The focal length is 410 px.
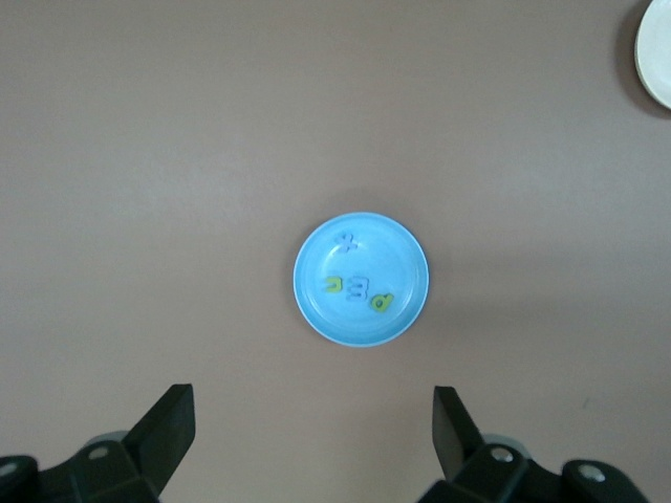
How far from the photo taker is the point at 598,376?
0.646m

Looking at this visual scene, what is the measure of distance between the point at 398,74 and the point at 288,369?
0.477 meters

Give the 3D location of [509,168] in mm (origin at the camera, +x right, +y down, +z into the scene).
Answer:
(258, -133, 613)

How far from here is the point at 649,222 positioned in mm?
625

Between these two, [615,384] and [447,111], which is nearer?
[447,111]

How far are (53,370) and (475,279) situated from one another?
67.2cm

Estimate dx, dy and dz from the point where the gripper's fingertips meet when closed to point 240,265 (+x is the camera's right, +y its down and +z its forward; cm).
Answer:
(-13.9, -4.8, 45.5)

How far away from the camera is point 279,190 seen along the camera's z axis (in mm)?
610

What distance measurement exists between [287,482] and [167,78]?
654 mm

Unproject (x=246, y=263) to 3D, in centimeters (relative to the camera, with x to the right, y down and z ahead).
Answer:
(-14.0, 1.1, 61.9)

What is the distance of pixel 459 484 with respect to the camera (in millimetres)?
89

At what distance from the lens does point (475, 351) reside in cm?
63.8

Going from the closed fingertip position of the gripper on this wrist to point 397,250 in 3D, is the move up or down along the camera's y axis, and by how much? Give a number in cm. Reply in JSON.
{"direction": "up", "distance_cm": 7.0}

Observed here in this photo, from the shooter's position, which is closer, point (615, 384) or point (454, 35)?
point (454, 35)

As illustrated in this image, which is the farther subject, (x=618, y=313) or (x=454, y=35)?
(x=618, y=313)

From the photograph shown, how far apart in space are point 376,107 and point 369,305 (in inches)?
11.71

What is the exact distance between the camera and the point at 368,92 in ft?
1.967

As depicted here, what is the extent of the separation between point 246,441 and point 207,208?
375 mm

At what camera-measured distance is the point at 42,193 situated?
0.603m

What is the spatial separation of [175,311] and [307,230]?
24.0 cm

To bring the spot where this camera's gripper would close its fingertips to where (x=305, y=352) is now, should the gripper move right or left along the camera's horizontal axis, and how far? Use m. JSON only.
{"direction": "left", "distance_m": 0.041}

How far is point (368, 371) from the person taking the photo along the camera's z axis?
25.12 inches

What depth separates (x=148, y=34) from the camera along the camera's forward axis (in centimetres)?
58.5

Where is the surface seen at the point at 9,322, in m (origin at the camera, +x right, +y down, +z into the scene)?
(-0.506, 0.102, 0.620)

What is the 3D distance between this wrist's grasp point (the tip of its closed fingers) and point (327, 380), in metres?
0.493
